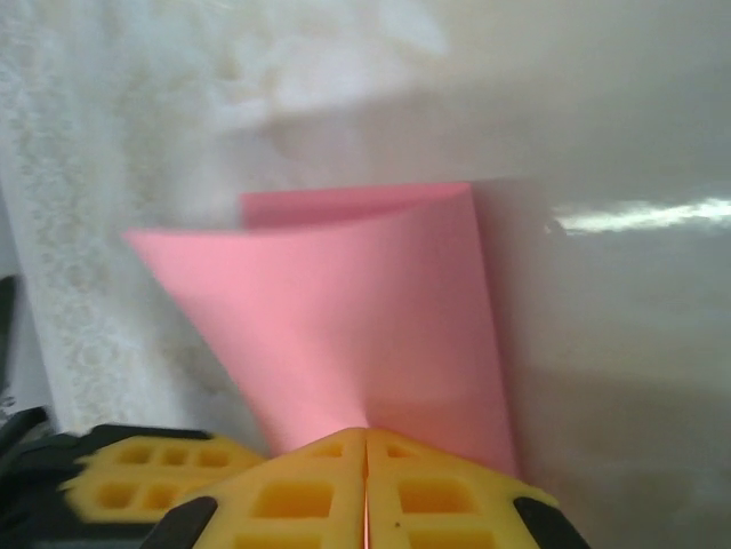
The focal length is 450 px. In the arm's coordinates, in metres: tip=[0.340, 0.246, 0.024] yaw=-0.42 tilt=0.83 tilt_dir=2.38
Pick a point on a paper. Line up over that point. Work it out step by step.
Paper: pixel (379, 334)
Spot straight below the gripper: (400, 432)
Gap right in the image ≈ -0.003 m
Gap up in the image ≈ 0.023 m
Image right, in the arm's axes = (cos(yaw), sin(yaw)) = (cos(-0.42), sin(-0.42)) = (0.913, -0.408)
Image up, in the arm's axes = (-sin(yaw), cos(yaw)) = (0.408, 0.913)
Move = gap right × image right + gap up × image up = -0.003 × (0.913, -0.408) + 0.023 × (0.408, 0.913) = (0.007, 0.022) m
Goal = tip + move = (0.340, 0.246) + (0.007, 0.022) = (0.347, 0.268) m
Distance to move = √(0.007² + 0.022²) = 0.023 m
Lined up to begin with (within 0.02 m)? 0.023 ≥ 0.02, so no
